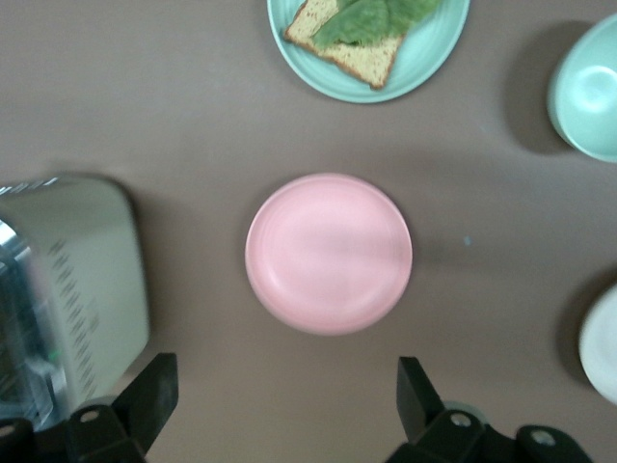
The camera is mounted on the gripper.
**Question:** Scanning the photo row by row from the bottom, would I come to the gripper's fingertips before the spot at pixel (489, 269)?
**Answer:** Yes.

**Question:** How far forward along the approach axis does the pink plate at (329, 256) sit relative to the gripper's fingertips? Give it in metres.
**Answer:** Around 0.307m.

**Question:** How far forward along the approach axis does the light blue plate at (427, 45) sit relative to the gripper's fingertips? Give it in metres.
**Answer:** Around 0.247m.

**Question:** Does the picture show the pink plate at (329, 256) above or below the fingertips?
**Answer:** Above.

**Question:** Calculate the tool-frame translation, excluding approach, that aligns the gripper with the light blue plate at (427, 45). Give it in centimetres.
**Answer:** Right: 13.1cm, up: 24.0cm.

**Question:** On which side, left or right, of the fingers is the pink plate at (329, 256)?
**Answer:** Right.

